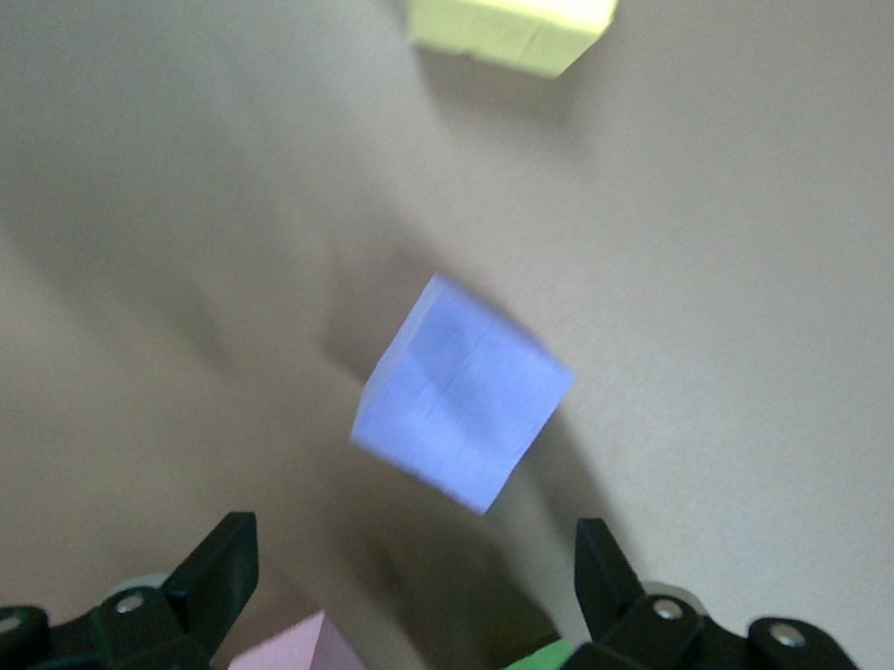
Along the approach direction, how far must the gripper still advance to reach the purple block at (464, 390)?
31 mm

Along the approach direction, how far must the gripper still advance to reach the yellow block at (532, 35)?
34 mm

Relative to the claw's center line in the wrist camera, how far up or down is the purple block at (464, 390)?
up by 42 mm

left or right for the purple block at (464, 390)
right

How far left/right must the TCP travel to sit in line with the yellow block at (532, 35)?
right by 38 mm

